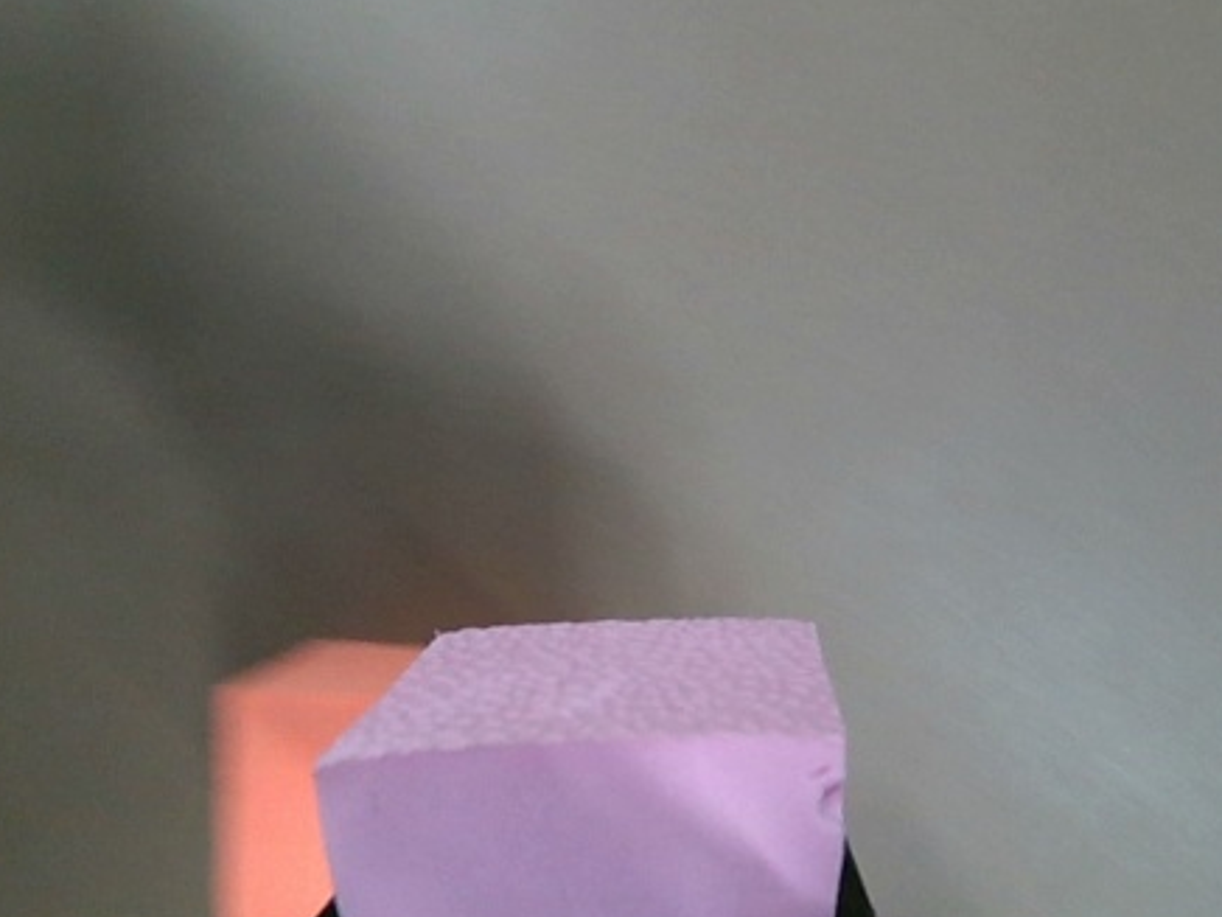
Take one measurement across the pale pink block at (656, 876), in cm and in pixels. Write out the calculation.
True size ≈ 5.6 cm
Edges: (334, 876), (836, 876)
Apparent size = 836 - 334 = 502 px
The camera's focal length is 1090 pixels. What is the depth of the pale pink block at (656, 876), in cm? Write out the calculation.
Distance from the camera = focal length * true size / apparent size = 1090 * 5.6 / 502 = 12.2 cm
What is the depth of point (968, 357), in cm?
28.5
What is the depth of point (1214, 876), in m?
0.284
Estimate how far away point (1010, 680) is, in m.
0.285
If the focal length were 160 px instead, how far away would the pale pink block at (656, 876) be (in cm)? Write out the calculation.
Distance from the camera = focal length * true size / apparent size = 160 * 5.6 / 502 = 1.8 cm
